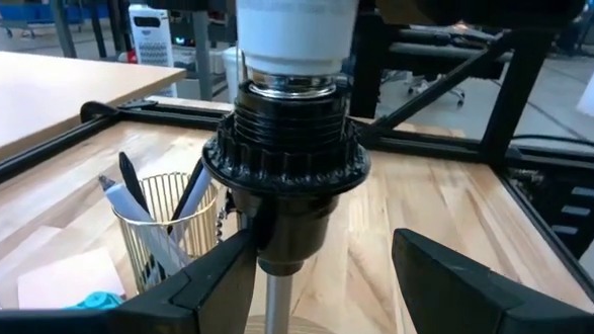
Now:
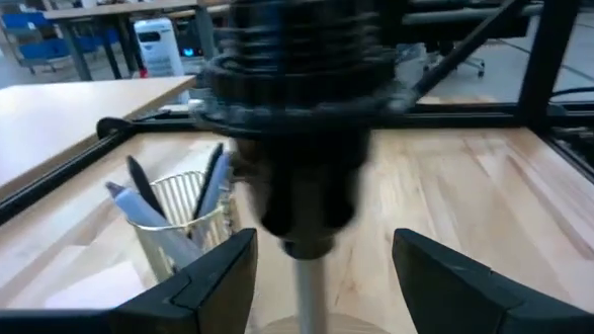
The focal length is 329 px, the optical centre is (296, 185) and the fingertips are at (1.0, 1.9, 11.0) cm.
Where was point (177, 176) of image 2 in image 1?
[163, 175]
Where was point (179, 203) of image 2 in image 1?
[162, 201]
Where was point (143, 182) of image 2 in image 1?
[131, 177]
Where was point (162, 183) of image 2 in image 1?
[149, 180]
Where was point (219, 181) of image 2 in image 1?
[201, 186]
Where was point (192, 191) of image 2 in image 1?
[176, 191]
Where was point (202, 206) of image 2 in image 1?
[185, 207]
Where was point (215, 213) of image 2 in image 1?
[196, 214]
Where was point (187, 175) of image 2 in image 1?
[173, 175]
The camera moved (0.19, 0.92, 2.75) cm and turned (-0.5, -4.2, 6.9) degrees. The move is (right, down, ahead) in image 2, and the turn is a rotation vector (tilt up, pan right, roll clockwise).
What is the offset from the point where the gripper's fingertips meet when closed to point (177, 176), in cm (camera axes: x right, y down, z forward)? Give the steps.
In image 1: (163, 175)
Lens distortion: small
Corrected for the turn = (163, 175) rotated by (0.5, 4.2, -6.9) degrees = (190, 187)
Disparity in x = 190 − 177 = 13 px
Pixels from centre = 190 − 296 = -106 px
Depth = (focal length × move right − pixels from centre × move ahead) ÷ disparity = (329 × 0.19 − (-106) × 2.75) ÷ 13 = (62.51 − (-291.5)) ÷ 13 = 354.01 ÷ 13 = 27.2 cm
Right of the camera = (x − centre x) × depth ÷ focal length = (177 − 296) × 27.2 ÷ 329 = -9.8 cm
Down from the camera = (y − centre y) × depth ÷ focal length = (176 − 185) × 27.2 ÷ 329 = -0.7 cm
Offset = (right, down, depth) − fingertips = (-9.8, -0.7, 27.2) − (1.0, 1.9, 11.0) = (-10.8, -2.6, 16.2) cm
Would closing now pinch that exact spot? no
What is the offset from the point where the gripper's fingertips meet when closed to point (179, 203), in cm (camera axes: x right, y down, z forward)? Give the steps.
In image 1: (162, 201)
Lens distortion: small
Corrected for the turn = (162, 201) rotated by (0.5, 4.2, -6.9) degrees = (192, 212)
Disparity in x = 192 − 179 = 13 px
Pixels from centre = 192 − 296 = -104 px
Depth = (focal length × move right − pixels from centre × move ahead) ÷ disparity = (329 × 0.19 − (-104) × 2.75) ÷ 13 = (62.51 − (-286)) ÷ 13 = 348.51 ÷ 13 = 26.8 cm
Right of the camera = (x − centre x) × depth ÷ focal length = (179 − 296) × 26.8 ÷ 329 = -9.5 cm
Down from the camera = (y − centre y) × depth ÷ focal length = (203 − 185) × 26.8 ÷ 329 = 1.5 cm
Offset = (right, down, depth) − fingertips = (-9.5, 1.5, 26.8) − (1.0, 1.9, 11.0) = (-10.5, -0.4, 15.8) cm
Would closing now pinch that exact spot? no
